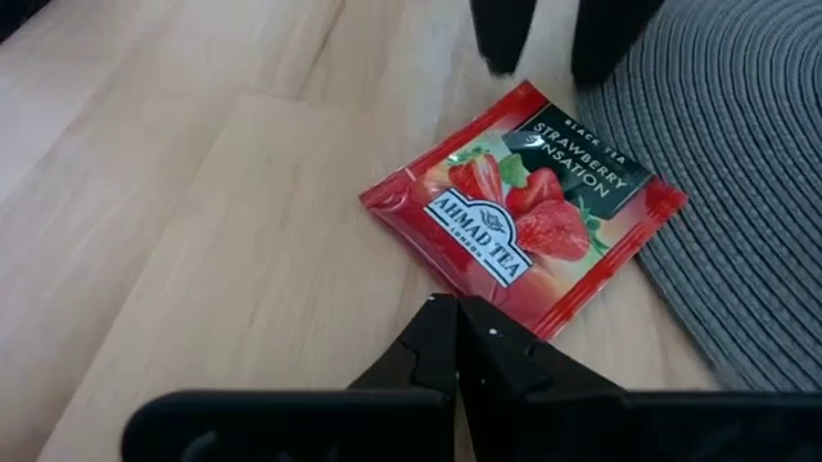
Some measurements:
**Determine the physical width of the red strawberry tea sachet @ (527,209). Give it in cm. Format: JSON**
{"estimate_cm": 6}

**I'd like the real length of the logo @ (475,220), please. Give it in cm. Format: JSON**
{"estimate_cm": 3}

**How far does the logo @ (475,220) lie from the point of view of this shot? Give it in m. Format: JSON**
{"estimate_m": 0.11}

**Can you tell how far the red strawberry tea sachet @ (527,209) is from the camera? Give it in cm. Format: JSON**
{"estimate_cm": 11}

